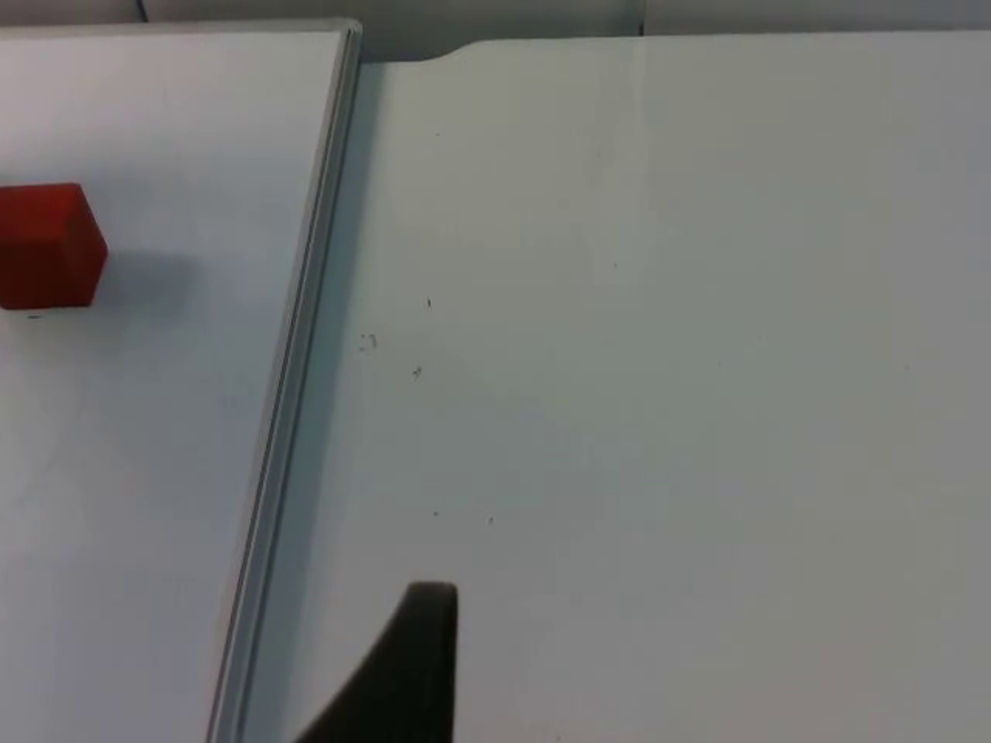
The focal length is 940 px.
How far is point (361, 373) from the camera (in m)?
0.513
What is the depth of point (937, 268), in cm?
54.3
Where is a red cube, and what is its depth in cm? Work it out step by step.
Position in the image: (50, 248)
Opposite edges: (53, 184), (53, 307)
Span in pixels = 307 - 184 = 123 px
Physical span: about 6.8 cm
Depth = focal length * physical span / span in pixels = 940 * 6.8 / 123 = 52.0 cm
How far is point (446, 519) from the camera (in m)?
0.450
